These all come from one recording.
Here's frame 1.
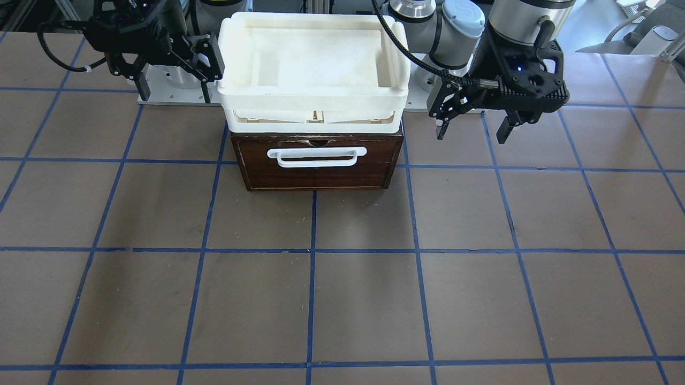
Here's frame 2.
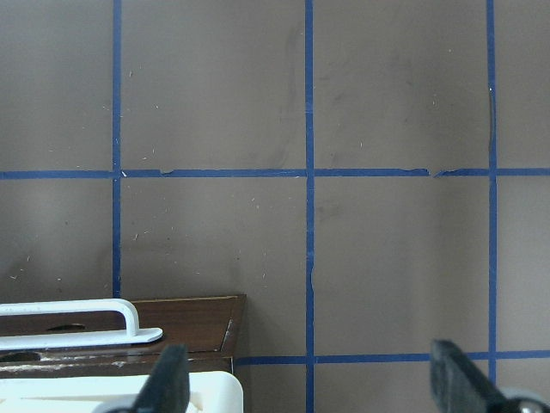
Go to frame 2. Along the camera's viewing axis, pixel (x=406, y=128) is five hundred nine millimetres out.
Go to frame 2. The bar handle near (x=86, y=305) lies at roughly three hundred seventy-two millimetres from the camera.
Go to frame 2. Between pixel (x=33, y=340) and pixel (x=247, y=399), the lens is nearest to pixel (x=33, y=340).
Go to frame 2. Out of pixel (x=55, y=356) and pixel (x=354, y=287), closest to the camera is pixel (x=55, y=356).
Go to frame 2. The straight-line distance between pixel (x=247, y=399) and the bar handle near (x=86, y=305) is two hundred forty-five millimetres.
